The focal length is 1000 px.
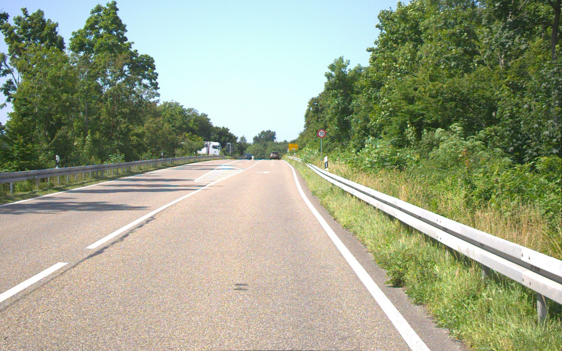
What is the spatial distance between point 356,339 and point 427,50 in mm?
53638

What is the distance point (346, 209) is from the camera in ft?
73.7

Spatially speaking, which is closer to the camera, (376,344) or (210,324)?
(376,344)

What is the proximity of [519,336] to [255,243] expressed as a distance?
31.0 feet

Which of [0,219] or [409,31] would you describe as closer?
[0,219]

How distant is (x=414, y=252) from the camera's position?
41.5 ft

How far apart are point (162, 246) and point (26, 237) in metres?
2.81

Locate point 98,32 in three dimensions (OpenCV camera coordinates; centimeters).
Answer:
(-1413, -1086, 7835)

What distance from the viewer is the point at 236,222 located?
20.8 meters

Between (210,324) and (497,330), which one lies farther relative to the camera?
(210,324)

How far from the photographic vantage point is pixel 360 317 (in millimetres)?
9332

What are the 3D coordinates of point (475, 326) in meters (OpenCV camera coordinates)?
(1.59, 1.24, 8.11)

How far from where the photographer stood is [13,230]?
18327mm

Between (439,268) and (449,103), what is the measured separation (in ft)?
117

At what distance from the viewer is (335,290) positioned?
1111 cm

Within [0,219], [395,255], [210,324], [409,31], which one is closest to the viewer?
[210,324]

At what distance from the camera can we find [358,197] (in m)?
25.6

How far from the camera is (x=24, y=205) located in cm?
2642

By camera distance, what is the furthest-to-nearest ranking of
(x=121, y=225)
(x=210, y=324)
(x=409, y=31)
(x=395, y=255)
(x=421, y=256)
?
(x=409, y=31)
(x=121, y=225)
(x=395, y=255)
(x=421, y=256)
(x=210, y=324)

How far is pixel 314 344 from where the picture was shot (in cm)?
798

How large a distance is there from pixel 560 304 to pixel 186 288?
4.91 m

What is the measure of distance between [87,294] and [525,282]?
4.70 m

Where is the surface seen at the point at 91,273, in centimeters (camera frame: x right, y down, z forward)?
(-232, 124, 1238)
